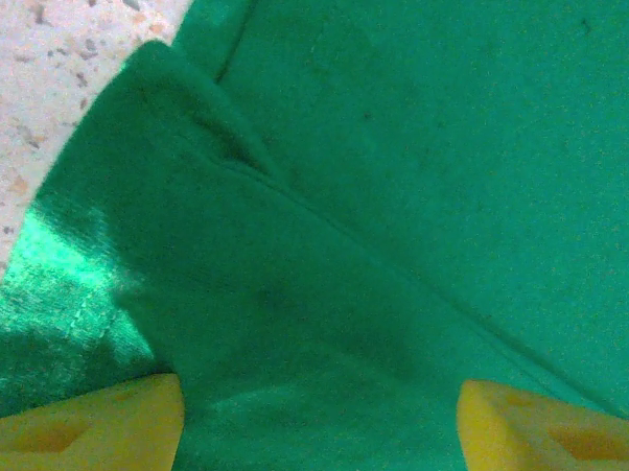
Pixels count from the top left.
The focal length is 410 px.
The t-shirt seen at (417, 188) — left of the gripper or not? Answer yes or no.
No
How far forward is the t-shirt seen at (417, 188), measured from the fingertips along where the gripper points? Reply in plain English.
Around 3.6 cm to go.
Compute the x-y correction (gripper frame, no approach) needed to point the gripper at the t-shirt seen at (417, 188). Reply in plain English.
It's 2.6 cm right and 3.8 cm up.
